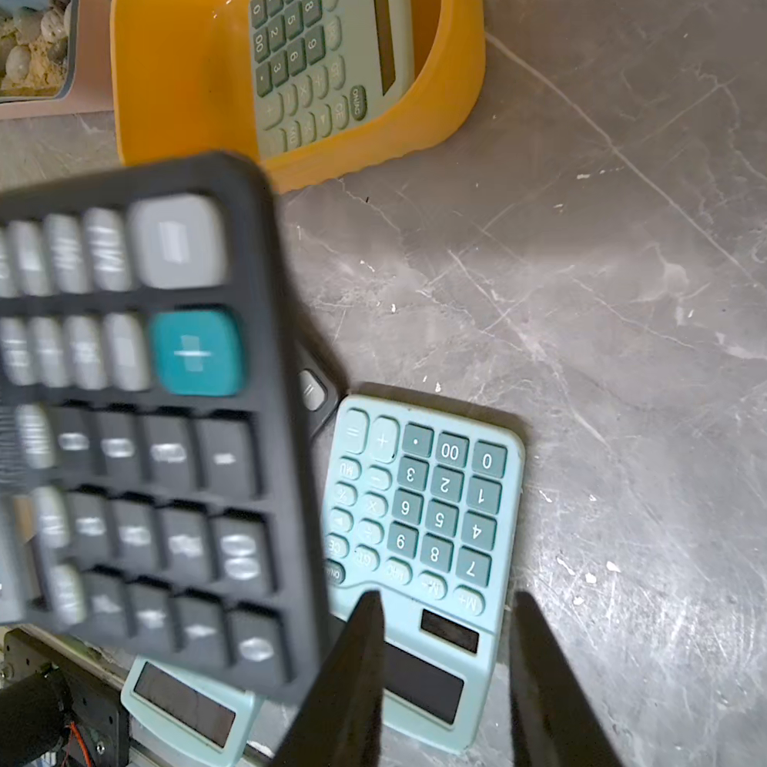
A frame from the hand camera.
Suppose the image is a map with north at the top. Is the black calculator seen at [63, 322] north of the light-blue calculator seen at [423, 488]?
yes
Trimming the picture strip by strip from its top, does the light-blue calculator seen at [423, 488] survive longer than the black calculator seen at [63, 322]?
yes
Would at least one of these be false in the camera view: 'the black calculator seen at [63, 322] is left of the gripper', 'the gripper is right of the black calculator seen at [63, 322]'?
no
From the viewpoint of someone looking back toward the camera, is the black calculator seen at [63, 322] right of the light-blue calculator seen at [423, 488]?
yes
